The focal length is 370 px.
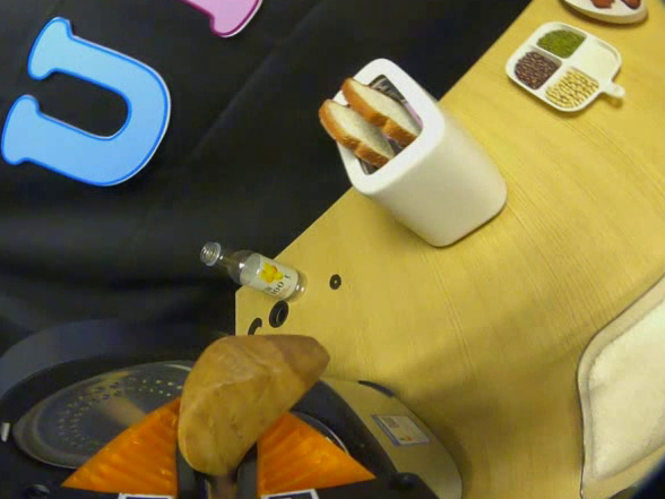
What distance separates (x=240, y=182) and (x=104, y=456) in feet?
1.974

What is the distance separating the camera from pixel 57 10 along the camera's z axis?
1.068 feet

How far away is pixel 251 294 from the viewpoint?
724 millimetres

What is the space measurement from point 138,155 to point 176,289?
37.9 centimetres

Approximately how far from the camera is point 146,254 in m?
0.653

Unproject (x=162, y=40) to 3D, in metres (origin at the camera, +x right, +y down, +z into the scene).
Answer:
(-0.232, -0.371, 0.426)

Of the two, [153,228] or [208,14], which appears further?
[153,228]

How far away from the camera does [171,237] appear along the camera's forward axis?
65.2 cm

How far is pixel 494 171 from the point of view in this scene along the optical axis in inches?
14.34

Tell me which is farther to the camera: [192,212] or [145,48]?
[192,212]

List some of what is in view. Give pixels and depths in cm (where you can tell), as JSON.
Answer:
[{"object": "white chopstick holder", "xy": [430, 165], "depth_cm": 31.3}, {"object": "divided dish", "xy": [566, 69]}, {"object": "wooden spoon", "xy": [243, 396], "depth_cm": 9.7}, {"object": "small bottle", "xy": [260, 273], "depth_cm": 54.2}]

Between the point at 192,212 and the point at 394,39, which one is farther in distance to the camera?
the point at 192,212

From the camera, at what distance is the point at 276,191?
2.163ft

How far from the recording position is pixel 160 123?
0.514 metres

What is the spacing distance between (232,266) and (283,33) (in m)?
0.425

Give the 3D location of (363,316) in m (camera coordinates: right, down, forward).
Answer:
(0.046, 0.101, 0.489)

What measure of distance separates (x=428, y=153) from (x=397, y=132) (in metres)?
0.057

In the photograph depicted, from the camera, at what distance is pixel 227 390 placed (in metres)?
0.095
